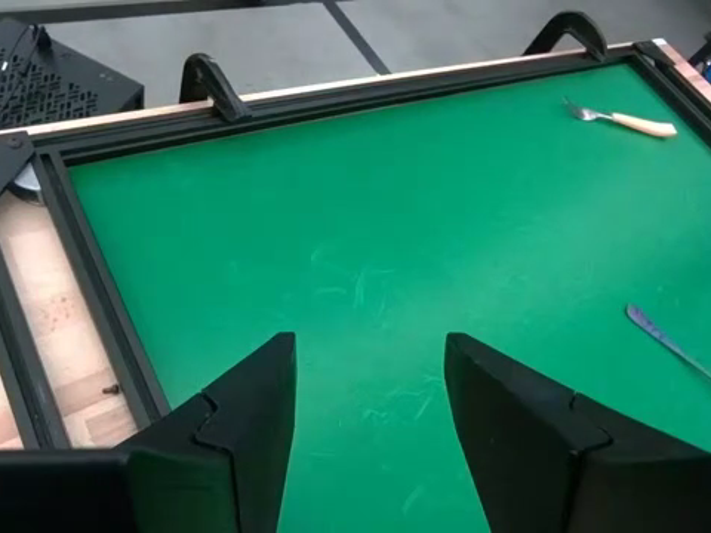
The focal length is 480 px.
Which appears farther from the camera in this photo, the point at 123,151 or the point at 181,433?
the point at 123,151

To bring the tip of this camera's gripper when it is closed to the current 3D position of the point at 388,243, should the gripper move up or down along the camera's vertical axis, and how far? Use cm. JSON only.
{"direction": "up", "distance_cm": 4.0}

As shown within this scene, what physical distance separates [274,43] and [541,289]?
167.4 cm

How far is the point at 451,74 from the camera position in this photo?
1.883 feet

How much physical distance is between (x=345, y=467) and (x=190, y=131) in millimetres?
291

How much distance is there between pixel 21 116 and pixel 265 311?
22.57 inches

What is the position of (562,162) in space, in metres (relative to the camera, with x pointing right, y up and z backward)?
(0.244, 0.124, -0.582)

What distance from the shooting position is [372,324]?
0.38 metres

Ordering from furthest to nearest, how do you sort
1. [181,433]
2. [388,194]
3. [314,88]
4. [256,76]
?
[256,76] → [314,88] → [388,194] → [181,433]

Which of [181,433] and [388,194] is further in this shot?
[388,194]

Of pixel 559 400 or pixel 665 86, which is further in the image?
pixel 665 86

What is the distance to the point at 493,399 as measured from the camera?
0.270 feet

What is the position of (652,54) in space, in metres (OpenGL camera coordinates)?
(0.484, 0.347, -0.808)

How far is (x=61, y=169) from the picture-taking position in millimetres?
328

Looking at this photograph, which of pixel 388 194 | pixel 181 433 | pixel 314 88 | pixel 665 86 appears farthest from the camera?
pixel 665 86

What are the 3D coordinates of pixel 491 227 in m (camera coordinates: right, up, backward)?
(0.133, 0.039, -0.483)

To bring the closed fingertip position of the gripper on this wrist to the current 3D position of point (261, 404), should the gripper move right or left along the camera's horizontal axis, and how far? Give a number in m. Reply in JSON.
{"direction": "left", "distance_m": 0.018}

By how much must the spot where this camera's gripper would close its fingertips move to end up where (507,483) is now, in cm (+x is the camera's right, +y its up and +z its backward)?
(2.1, -1.5, 3.1)

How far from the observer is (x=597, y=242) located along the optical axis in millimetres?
530

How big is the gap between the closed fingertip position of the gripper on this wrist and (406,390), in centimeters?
26.4

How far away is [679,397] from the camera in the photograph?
45.9 cm

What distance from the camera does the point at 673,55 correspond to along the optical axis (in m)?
0.85

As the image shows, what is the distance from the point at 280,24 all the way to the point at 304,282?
5.953 feet

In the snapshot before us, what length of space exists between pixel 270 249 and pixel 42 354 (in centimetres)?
17.2

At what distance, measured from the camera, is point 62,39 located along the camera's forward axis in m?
1.48

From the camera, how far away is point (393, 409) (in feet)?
1.15

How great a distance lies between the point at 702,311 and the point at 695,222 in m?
0.14
